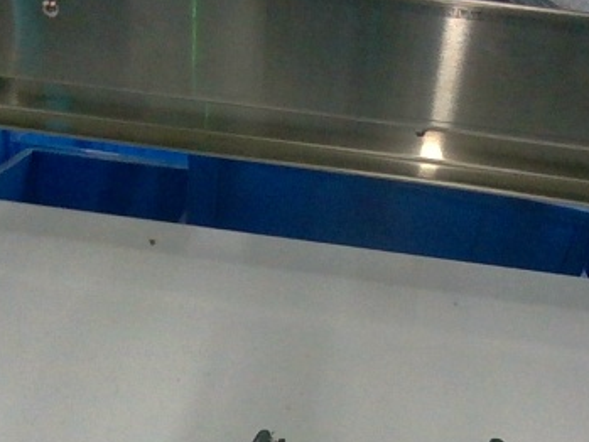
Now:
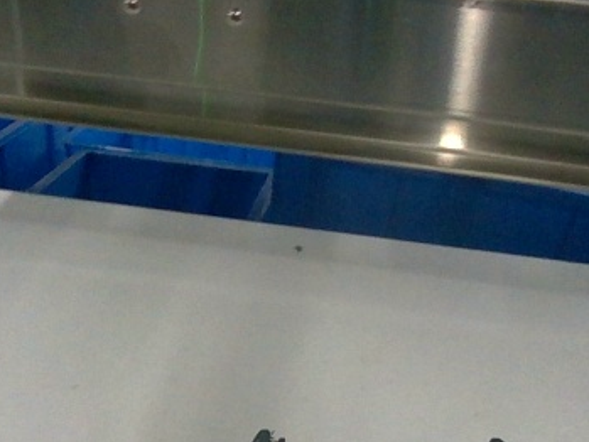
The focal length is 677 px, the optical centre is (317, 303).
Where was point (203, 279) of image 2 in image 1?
[42, 273]
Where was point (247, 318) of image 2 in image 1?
[75, 311]
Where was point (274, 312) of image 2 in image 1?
[104, 306]
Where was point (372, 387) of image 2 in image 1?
[182, 381]
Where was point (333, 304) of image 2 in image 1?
[168, 299]
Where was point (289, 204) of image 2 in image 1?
[202, 203]
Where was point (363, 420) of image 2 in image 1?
[163, 414]
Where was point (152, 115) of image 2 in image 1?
out of view
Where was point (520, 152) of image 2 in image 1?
[346, 145]
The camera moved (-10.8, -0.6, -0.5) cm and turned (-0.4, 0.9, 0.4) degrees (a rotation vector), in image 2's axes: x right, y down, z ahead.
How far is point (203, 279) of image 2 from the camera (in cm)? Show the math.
Same point in image 1: (42, 273)
Lens distortion: small
Without the rotation = (42, 273) rotated by (0.4, -0.9, -0.4) degrees = (29, 270)
Shift in x = 29 - 203 = -174 px
Pixels from centre = 29 - 317 = -288 px
Depth = (focal length × move right - pixels from centre × move ahead) / shift = (677 × (-10.8) - (-288) × (-0.5)) / (-174) = (-7311.6 - 144) / (-174) = -7455.6 / (-174) = 42.8 cm
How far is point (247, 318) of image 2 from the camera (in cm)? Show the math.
Same point in image 1: (75, 311)
Lens distortion: small
Without the rotation = (75, 311) rotated by (0.4, -0.9, -0.4) degrees = (63, 308)
Shift in x = 63 - 247 = -184 px
Pixels from centre = 63 - 317 = -254 px
Depth = (focal length × move right - pixels from centre × move ahead) / shift = (677 × (-10.8) - (-254) × (-0.5)) / (-184) = (-7311.6 - 127) / (-184) = -7438.6 / (-184) = 40.4 cm
